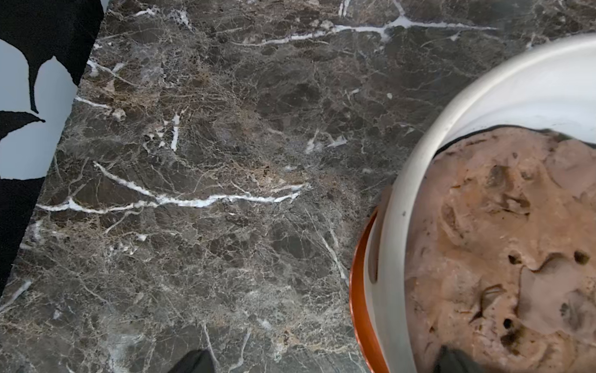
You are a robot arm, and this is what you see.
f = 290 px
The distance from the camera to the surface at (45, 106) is 36.8cm.
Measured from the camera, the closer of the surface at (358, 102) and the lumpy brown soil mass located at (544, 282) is the lumpy brown soil mass located at (544, 282).
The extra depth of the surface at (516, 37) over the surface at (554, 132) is 13.2cm.
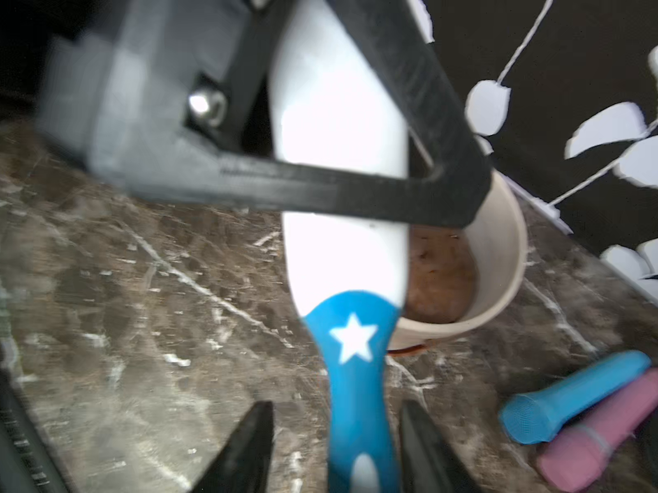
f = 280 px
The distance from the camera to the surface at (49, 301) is 35.1cm.
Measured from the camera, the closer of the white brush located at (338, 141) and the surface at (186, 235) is the white brush located at (338, 141).
